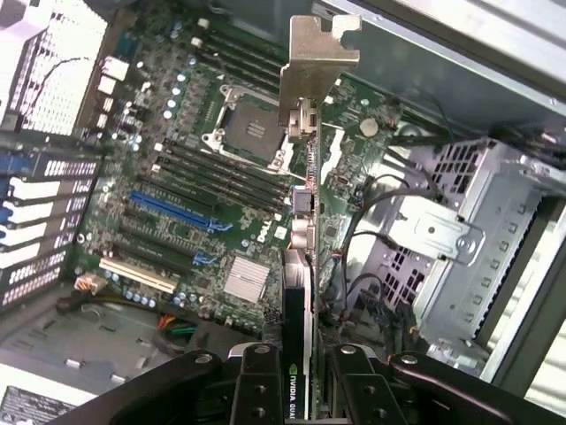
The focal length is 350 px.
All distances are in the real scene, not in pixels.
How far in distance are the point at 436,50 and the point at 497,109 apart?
10.0 centimetres

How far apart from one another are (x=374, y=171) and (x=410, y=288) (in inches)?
5.23

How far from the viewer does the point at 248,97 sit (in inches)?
14.76

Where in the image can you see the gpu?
(305, 222)

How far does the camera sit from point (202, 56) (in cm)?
36.6

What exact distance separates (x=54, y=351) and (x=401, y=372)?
30.2cm

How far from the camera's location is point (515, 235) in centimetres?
32.3

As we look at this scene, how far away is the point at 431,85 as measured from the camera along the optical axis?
1.002 ft

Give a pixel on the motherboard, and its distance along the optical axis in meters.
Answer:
[204, 240], 0.395 meters

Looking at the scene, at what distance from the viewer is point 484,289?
330 mm

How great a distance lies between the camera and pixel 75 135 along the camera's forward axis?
1.125 feet

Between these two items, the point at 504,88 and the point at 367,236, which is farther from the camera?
the point at 367,236

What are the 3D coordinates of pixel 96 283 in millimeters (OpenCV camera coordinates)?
(-202, 73, 376)

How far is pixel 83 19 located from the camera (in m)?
0.291

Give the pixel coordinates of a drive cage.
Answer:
(442, 240)

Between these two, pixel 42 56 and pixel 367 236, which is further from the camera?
pixel 367 236

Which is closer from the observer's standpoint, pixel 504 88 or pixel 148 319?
pixel 504 88

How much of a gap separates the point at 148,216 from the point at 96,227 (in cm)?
6.0

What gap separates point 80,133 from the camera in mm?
347

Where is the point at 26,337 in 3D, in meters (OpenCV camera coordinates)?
(-0.215, 0.102, 0.290)
